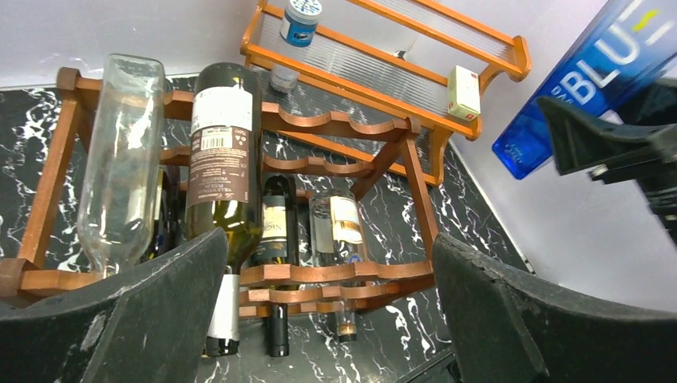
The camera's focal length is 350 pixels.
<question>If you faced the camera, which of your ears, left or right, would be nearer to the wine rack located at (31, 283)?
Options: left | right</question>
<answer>right</answer>
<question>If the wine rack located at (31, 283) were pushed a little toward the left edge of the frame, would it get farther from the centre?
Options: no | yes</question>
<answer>yes</answer>
